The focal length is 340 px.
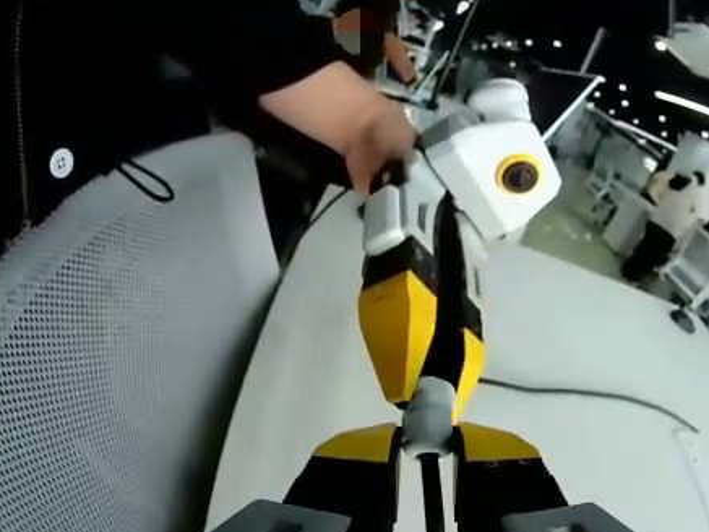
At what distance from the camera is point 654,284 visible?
7.207ft

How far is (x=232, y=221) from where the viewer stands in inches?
12.51

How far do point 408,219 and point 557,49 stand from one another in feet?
17.688

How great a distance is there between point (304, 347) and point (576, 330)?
42.0 cm

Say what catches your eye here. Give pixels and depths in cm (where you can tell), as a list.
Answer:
- mesh chair [75,373]
- gland [429,414]: 10.5 cm

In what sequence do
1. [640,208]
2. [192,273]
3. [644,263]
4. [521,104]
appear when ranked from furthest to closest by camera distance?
[640,208] → [644,263] → [192,273] → [521,104]

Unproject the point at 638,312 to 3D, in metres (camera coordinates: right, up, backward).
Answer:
(0.627, -0.111, -0.571)

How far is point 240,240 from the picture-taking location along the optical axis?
0.333 meters

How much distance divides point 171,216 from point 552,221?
12.555ft

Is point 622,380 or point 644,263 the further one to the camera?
point 644,263

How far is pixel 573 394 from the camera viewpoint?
1.112 feet

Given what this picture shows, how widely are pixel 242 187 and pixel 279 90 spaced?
10.5 cm

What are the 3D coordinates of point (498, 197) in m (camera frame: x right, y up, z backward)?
(0.085, 0.041, -0.188)

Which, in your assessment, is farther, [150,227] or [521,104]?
[150,227]

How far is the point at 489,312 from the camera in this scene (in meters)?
0.438

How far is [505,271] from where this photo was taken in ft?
1.774

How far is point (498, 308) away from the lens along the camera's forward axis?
449 mm

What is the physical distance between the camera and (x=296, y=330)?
1.085 ft
